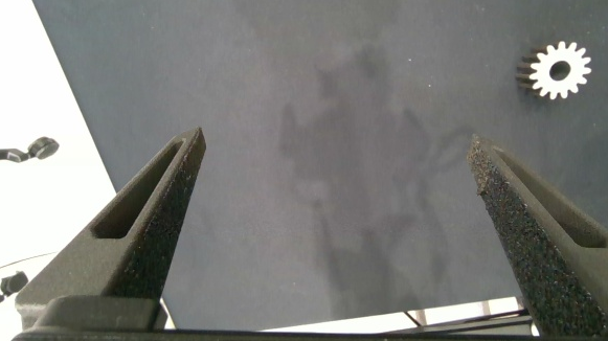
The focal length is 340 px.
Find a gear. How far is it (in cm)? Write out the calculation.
Pixel: (553, 69)
Endpoints: (545, 48), (565, 98)
Size in pixels = √((565 − 545)² + (98 − 48)²) = 54 px
Actual size ≈ 4.2 cm
Distance = focal length × actual size ÷ size in pixels = 340 × 4.2 ÷ 54 = 26.4 cm
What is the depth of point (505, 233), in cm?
9.9
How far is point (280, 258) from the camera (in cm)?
36.3
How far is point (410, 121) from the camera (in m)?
0.308
